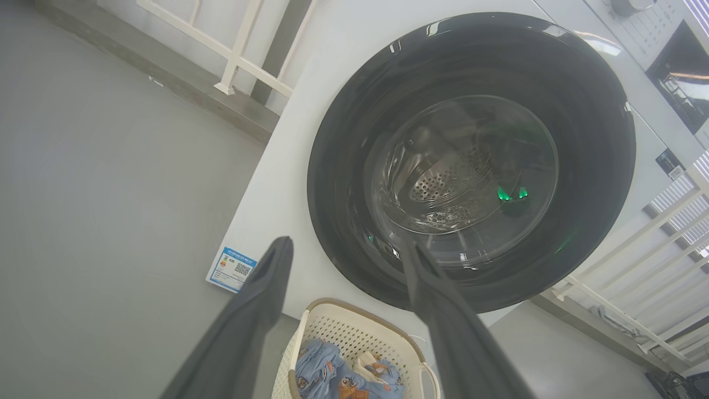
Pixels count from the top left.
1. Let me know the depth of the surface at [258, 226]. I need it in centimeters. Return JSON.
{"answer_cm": 49.9}
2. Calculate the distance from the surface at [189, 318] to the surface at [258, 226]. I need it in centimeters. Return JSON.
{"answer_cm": 23.7}
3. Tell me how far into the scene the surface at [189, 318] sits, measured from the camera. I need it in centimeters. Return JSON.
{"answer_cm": 52.3}
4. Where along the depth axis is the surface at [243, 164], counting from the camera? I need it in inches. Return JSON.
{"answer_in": 40.8}
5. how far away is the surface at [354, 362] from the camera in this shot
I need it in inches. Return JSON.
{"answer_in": 24.1}
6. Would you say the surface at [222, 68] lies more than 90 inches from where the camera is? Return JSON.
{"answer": false}
